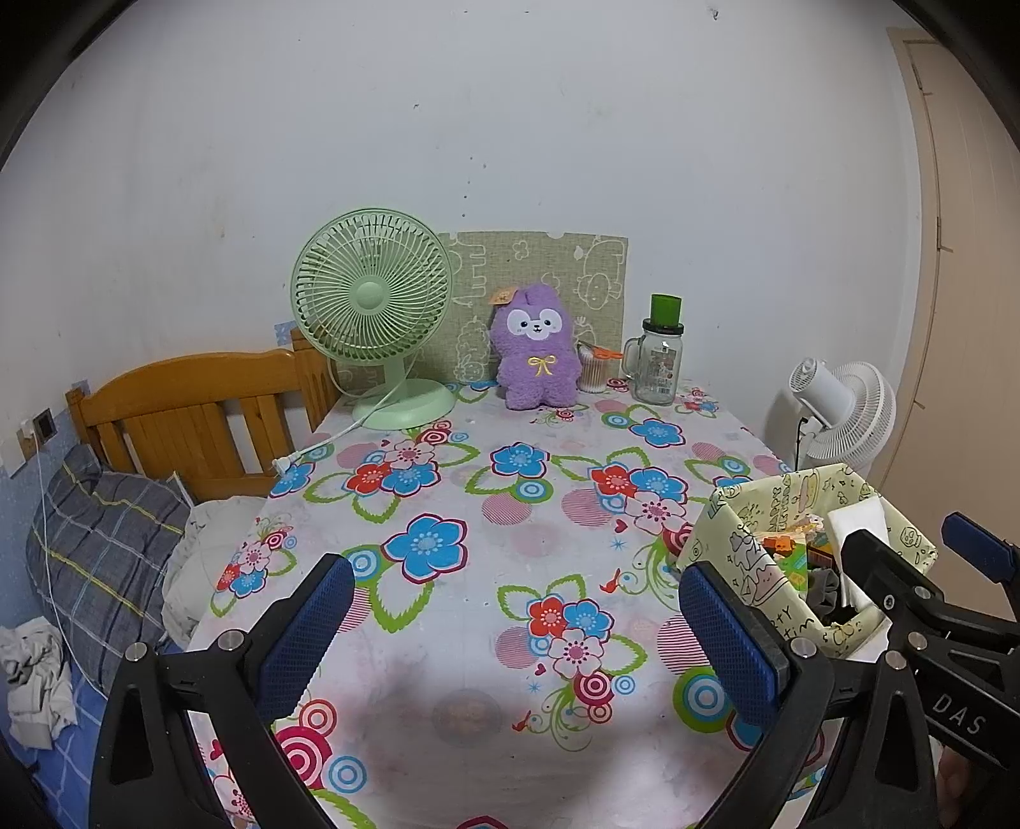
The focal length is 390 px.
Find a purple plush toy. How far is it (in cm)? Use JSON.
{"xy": [540, 366], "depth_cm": 61.6}
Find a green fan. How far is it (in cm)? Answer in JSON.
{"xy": [370, 283], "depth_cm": 43.3}
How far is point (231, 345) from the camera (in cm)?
64.8
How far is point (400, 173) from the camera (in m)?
0.549
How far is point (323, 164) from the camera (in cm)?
51.4
